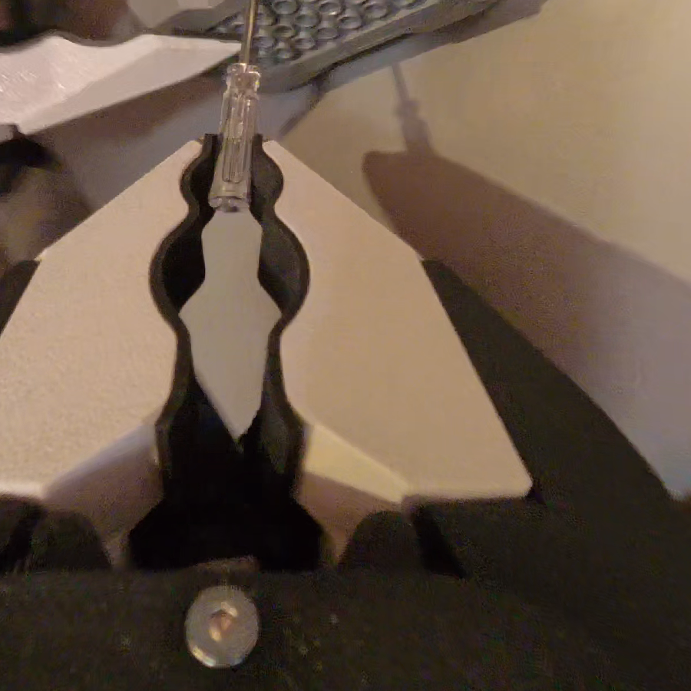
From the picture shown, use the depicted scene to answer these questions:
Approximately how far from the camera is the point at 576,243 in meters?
0.171

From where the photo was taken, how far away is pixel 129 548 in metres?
0.372

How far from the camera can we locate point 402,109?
0.603ft

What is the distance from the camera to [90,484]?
6.6 centimetres

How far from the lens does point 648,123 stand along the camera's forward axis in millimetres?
151

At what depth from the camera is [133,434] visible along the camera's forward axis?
6.9 cm

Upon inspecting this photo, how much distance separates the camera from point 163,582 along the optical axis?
0.184 feet

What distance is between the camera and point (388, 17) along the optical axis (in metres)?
0.147

